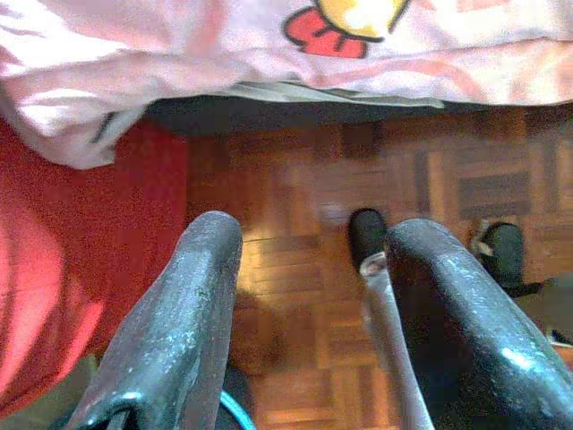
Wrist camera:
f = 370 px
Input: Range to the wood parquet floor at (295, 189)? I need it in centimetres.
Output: Looks like 67.4 centimetres.
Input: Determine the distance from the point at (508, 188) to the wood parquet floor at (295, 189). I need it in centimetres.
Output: Looks like 39.6 centimetres.
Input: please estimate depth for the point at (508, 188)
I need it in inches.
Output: Somewhere near 25.9 inches.
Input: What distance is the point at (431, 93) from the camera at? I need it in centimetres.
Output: I'd say 31.1 centimetres.
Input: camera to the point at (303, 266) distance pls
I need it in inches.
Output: Estimated at 27.0 inches.
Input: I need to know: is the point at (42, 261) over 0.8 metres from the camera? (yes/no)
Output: No
